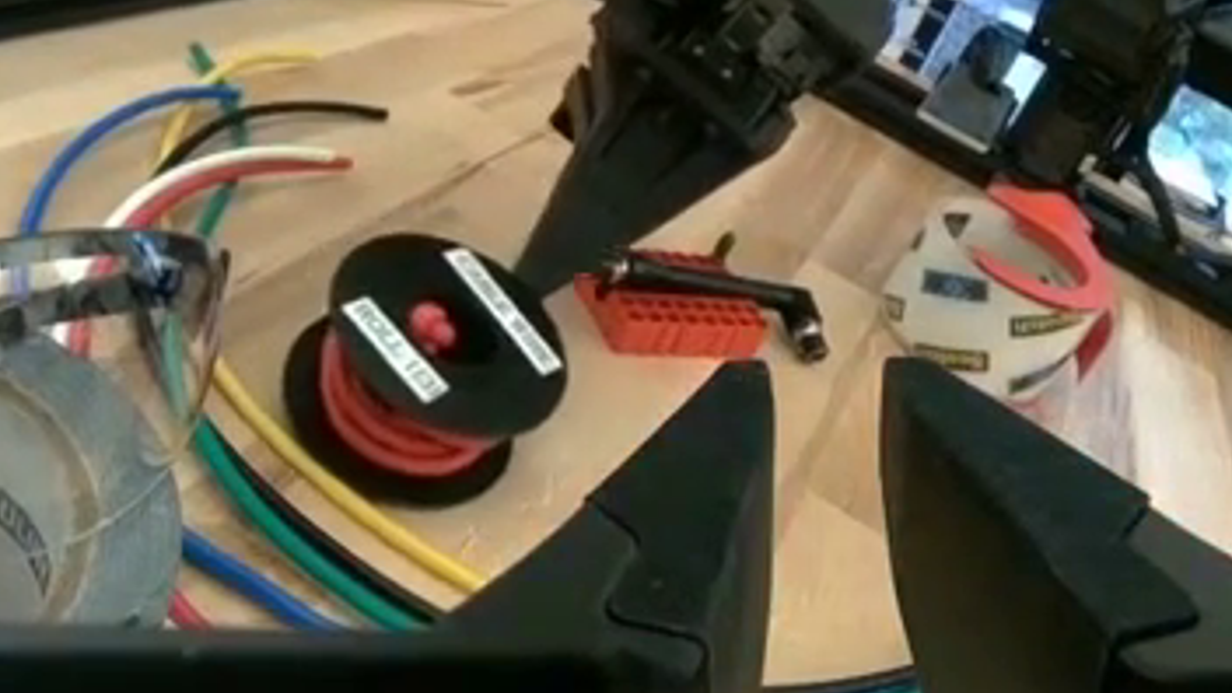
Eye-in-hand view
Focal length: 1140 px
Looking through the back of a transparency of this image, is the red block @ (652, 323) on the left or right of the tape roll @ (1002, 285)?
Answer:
right
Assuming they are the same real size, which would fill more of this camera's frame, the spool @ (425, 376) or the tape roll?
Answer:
the spool
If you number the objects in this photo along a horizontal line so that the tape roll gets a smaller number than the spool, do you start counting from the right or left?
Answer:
right
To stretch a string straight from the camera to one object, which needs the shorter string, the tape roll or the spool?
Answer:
the spool
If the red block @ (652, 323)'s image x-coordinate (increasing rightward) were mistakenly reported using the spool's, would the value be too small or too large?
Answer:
too small
